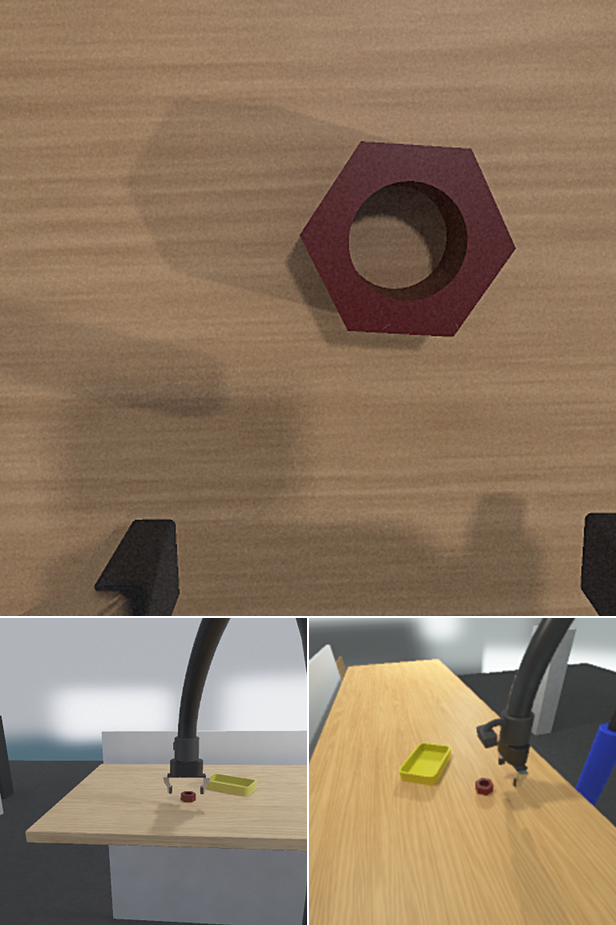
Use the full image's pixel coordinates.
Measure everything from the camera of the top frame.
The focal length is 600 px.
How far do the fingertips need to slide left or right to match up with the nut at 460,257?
Right by 19 millimetres
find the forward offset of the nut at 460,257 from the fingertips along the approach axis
24 millimetres
